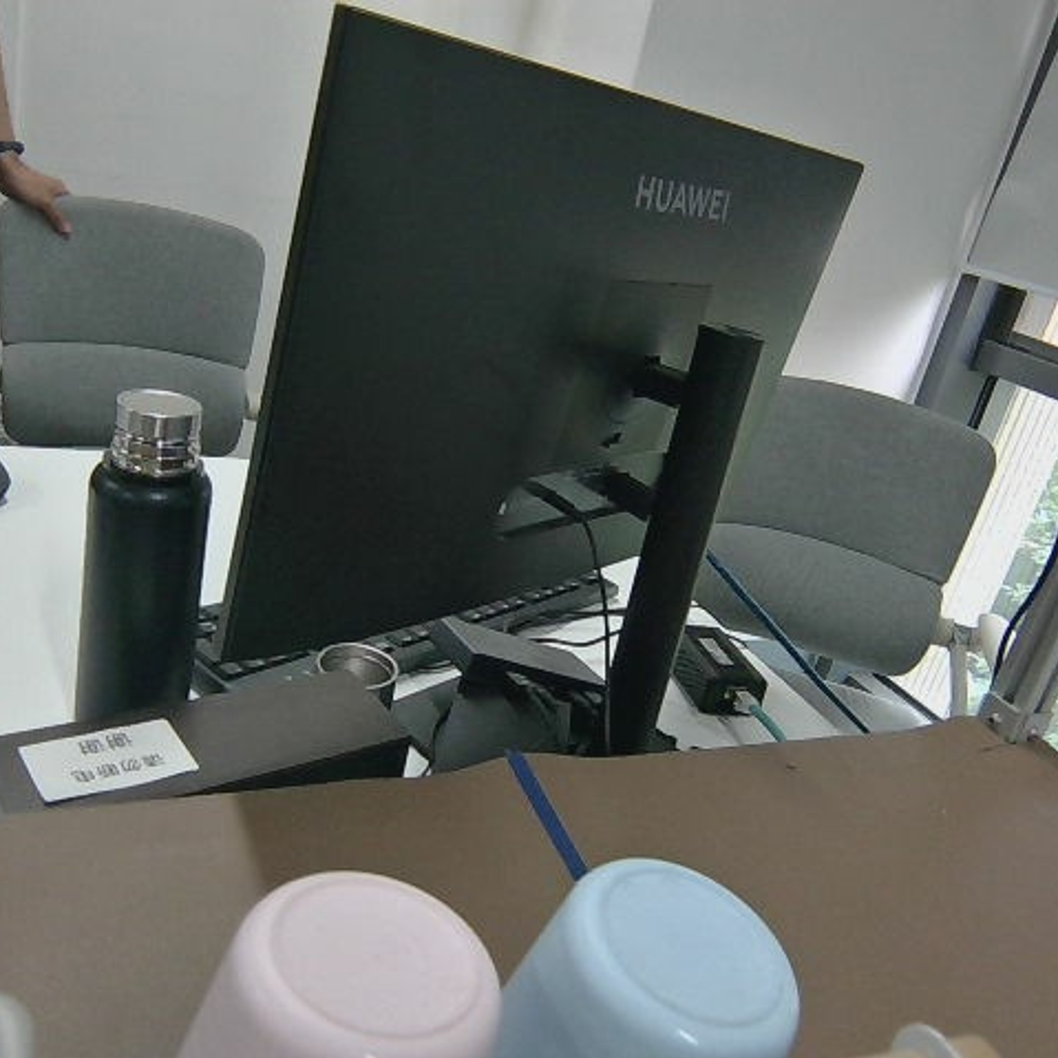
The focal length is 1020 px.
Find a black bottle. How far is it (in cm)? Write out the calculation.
Position in the image: (146, 506)
Opposite edges: (84, 553), (201, 562)
Size in pixels = √((201 - 84)² + (562 - 553)²) = 117 px
Real size ≈ 6.7 cm
Depth = focal length × real size / size in pixels = 1020 × 6.7 / 117 = 58.4 cm
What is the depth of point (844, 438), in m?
1.623
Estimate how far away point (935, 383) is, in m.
2.289
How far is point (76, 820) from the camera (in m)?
0.448
